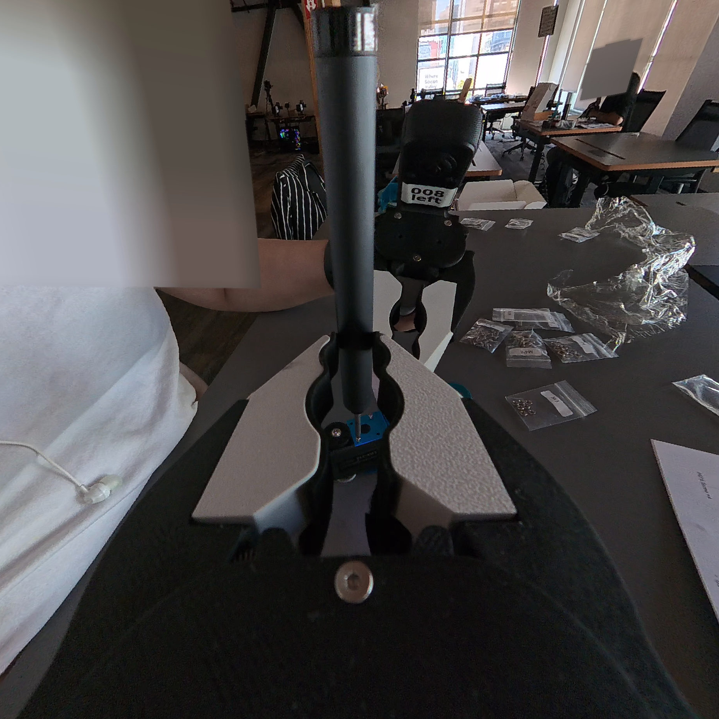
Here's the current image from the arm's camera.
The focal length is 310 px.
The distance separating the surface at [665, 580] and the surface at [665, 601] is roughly 12mm.
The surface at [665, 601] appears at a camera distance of 176mm.
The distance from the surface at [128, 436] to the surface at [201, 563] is 234mm.
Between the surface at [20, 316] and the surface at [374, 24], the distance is 248mm.
